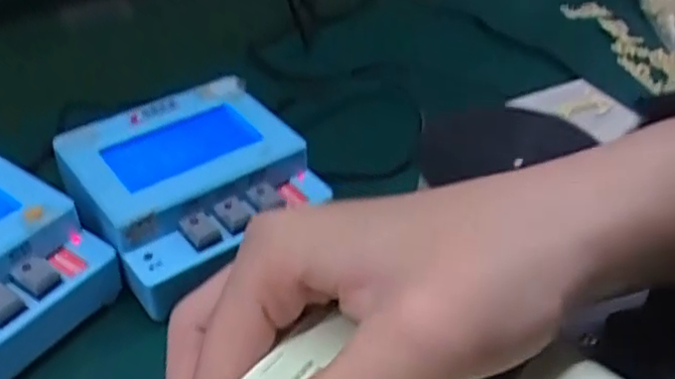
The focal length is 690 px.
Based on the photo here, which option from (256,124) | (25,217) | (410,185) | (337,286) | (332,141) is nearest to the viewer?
(337,286)

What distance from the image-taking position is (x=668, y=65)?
0.509 metres

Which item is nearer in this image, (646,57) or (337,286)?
(337,286)

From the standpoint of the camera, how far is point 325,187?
0.339 meters

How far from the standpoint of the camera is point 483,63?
56.8 cm

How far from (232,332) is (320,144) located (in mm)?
327

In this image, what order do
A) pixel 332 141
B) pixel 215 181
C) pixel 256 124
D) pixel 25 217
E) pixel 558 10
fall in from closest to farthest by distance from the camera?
1. pixel 25 217
2. pixel 215 181
3. pixel 256 124
4. pixel 332 141
5. pixel 558 10

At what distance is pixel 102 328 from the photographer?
1.008 ft

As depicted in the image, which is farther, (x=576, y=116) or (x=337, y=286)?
(x=576, y=116)

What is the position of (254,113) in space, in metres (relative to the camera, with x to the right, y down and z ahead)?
(-0.043, -0.040, 0.359)

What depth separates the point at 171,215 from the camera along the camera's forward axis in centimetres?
30.7

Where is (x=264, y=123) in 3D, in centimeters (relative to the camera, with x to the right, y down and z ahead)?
(-3.8, -3.4, 35.4)

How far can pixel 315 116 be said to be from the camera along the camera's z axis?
47.9 cm

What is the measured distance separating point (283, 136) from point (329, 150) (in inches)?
5.76

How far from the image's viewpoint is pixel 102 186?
312mm

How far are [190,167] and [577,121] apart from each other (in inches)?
8.14

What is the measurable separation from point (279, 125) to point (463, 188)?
7.25 inches

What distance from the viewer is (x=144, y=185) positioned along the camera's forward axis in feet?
1.038

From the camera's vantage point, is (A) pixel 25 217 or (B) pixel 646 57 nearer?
(A) pixel 25 217

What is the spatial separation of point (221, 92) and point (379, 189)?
104mm

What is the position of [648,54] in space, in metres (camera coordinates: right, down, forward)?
(0.235, -0.102, 0.518)

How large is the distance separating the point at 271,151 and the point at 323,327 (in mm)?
167

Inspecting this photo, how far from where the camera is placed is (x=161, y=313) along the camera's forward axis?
0.303 meters
